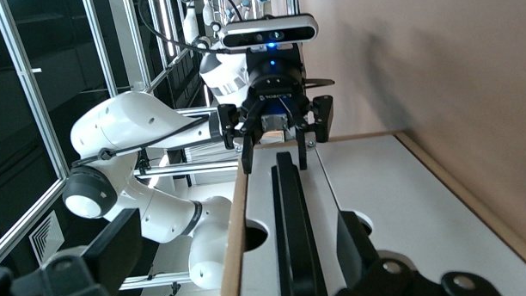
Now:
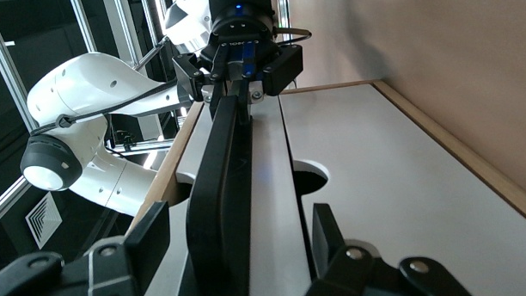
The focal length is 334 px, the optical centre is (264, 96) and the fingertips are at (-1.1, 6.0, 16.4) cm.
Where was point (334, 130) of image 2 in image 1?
[370, 182]
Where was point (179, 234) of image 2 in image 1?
[264, 279]
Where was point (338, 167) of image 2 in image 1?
[379, 218]
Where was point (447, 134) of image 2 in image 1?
[465, 190]
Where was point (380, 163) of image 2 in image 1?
[413, 216]
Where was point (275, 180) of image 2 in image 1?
[330, 228]
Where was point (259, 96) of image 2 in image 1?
[312, 145]
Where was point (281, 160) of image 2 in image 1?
[331, 210]
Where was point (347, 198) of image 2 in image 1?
[391, 246]
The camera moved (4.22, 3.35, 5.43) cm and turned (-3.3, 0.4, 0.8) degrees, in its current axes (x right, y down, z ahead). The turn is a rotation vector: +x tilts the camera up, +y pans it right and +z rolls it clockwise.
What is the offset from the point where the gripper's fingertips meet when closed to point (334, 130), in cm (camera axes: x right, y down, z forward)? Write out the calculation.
Same point in image 1: (370, 182)
Lens distortion: small
Corrected for the turn = (370, 182) rotated by (3.3, -0.4, -0.8) degrees = (367, 160)
Parallax in x = 367 − 334 = 33 px
Pixels from centre = 367 − 264 = 103 px
Depth = (focal length × move right − pixels from centre × move ahead) ÷ parallax = (334 × 4.22 − 103 × 5.43) ÷ 33 = (1409.48 − 559.29) ÷ 33 = 850.19 ÷ 33 = 25.8 cm
Right of the camera = (x − centre x) × depth ÷ focal length = (334 − 264) × 25.8 ÷ 334 = 5.4 cm
Down from the camera = (y − centre y) × depth ÷ focal length = (130 − 96) × 25.8 ÷ 334 = 2.6 cm
From the fingertips = (right, down, depth) − fingertips = (5.4, 2.6, 25.8) − (-1.1, 6.0, 16.4) = (6.5, -3.4, 9.4) cm
If I closed now, would that point be between the fingertips? no
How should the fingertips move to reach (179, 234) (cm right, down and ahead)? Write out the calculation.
Same point in image 1: (264, 279)
Lens distortion: small
Corrected for the turn = (264, 279) rotated by (3.3, -0.4, -0.8) degrees = (264, 255)
Parallax in x = 264 − 179 = 85 px
Pixels from centre = 264 − 264 = 0 px
Depth = (focal length × move right − pixels from centre × move ahead) ÷ parallax = (334 × 4.22 − 0 × 5.43) ÷ 85 = (1409.48 − 0) ÷ 85 = 1409.48 ÷ 85 = 16.6 cm
Right of the camera = (x − centre x) × depth ÷ focal length = (179 − 264) × 16.6 ÷ 334 = -4.2 cm
Down from the camera = (y − centre y) × depth ÷ focal length = (234 − 96) × 16.6 ÷ 334 = 6.9 cm
From the fingertips = (right, down, depth) − fingertips = (-4.2, 6.9, 16.6) − (-1.1, 6.0, 16.4) = (-3.1, 0.9, 0.2) cm
If I closed now, would that point be between the fingertips? maybe
